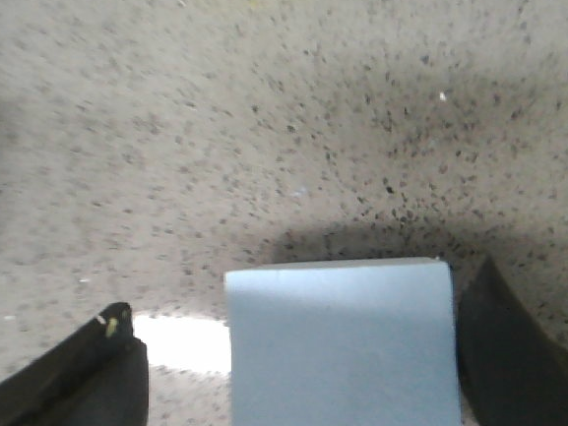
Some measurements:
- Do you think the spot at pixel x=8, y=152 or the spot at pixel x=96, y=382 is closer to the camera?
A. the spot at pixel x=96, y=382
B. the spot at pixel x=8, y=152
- A
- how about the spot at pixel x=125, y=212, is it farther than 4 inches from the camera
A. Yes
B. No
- A
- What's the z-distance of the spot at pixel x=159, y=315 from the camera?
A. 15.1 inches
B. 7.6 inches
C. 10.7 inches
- B
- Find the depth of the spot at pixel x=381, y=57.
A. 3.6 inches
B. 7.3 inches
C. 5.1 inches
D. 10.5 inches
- B
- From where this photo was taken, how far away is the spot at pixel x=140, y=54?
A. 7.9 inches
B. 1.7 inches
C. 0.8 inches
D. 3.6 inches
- A
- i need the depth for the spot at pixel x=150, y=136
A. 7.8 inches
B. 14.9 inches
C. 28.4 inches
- A
